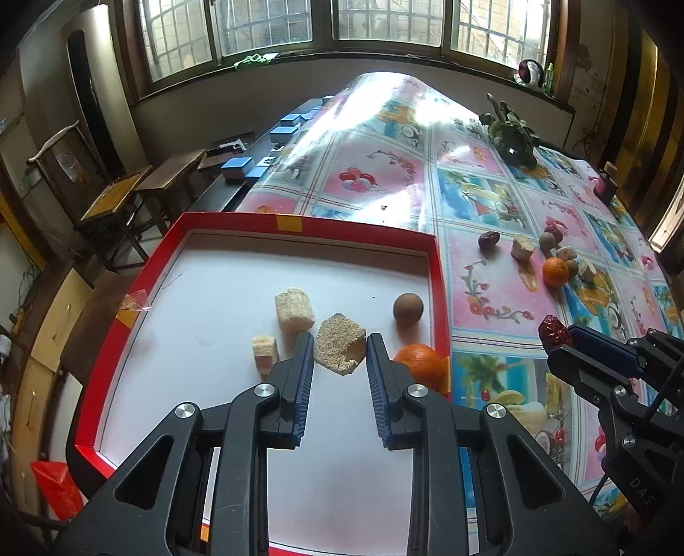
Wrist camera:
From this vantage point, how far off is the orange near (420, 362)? 15.0 centimeters
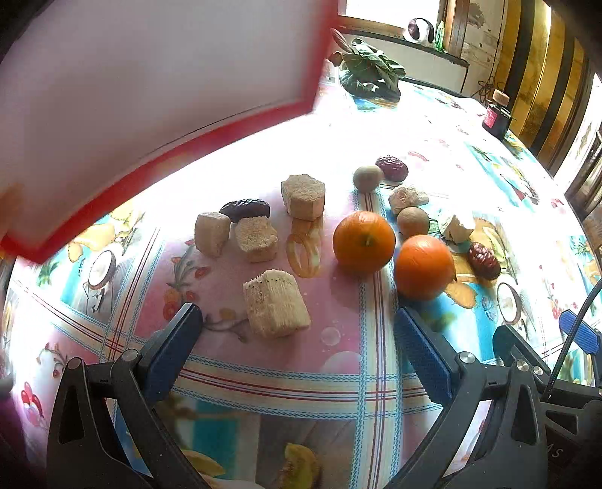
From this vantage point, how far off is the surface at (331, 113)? 25.1 centimeters
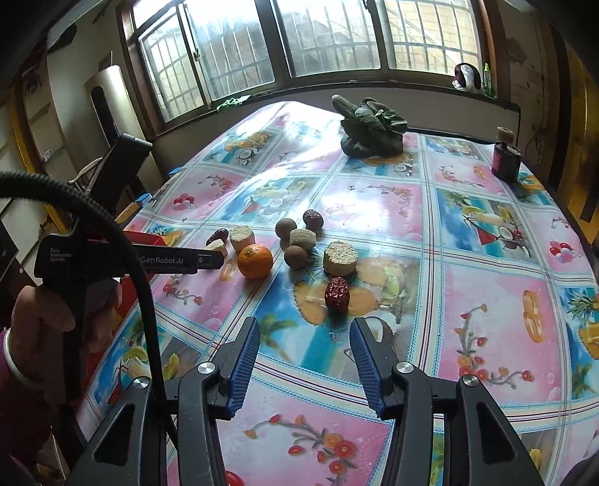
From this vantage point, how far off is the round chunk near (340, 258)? 19.5 centimeters
